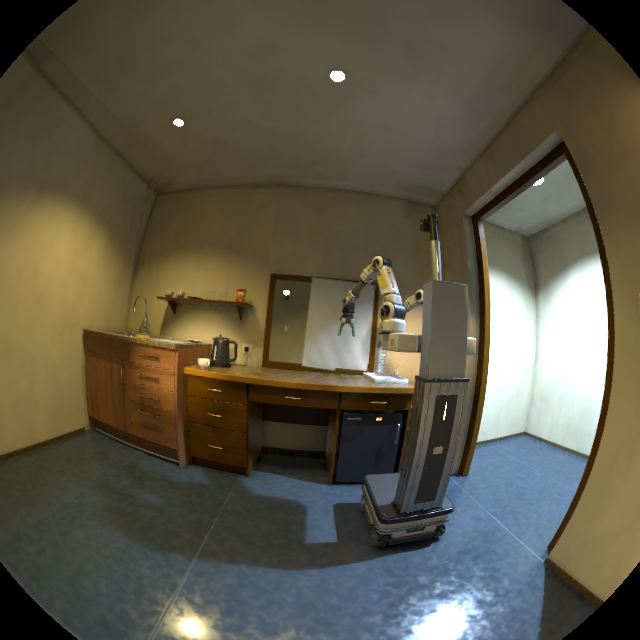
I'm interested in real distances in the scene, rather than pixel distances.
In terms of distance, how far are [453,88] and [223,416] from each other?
2525 millimetres

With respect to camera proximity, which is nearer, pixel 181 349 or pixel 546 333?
pixel 181 349

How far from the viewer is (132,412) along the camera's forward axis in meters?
1.326

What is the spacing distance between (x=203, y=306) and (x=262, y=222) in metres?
0.937

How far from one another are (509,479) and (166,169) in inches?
159.80

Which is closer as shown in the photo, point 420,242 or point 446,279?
point 446,279

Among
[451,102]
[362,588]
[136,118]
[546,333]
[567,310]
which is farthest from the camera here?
[546,333]

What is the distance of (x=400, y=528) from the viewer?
0.773m

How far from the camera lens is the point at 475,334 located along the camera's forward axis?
1.564 m

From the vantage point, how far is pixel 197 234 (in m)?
2.044

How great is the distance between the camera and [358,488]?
1384 mm

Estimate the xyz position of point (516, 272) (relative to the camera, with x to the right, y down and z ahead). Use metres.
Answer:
(2.298, -0.556, 2.134)

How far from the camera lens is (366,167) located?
1.755 m

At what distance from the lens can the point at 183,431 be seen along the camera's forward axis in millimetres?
1411

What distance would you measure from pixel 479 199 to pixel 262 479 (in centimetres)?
260.0

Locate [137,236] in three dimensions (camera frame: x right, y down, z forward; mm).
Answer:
(-1926, -881, 1934)

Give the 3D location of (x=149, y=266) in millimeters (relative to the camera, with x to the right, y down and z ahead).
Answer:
(-1743, -547, 2002)

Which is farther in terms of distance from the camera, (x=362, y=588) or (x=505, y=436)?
(x=505, y=436)

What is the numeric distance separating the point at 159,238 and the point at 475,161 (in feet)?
9.874

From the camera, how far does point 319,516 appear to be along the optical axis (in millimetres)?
1062

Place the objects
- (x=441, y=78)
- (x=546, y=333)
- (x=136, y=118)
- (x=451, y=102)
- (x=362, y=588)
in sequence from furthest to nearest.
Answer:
(x=546, y=333)
(x=136, y=118)
(x=451, y=102)
(x=441, y=78)
(x=362, y=588)

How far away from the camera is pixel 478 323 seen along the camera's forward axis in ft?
5.157

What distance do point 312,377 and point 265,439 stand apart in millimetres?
806
